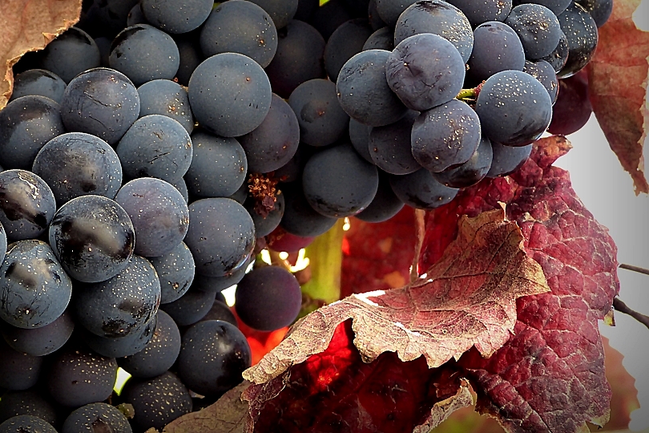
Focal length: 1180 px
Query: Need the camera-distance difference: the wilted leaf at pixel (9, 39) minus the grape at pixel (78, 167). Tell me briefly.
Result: The wilted leaf at pixel (9, 39) is 1.4 in farther back.
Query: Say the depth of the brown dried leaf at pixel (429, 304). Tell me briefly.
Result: The depth is 8.5 in.
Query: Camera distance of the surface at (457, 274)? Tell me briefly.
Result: The surface at (457, 274) sits about 8.6 in away.
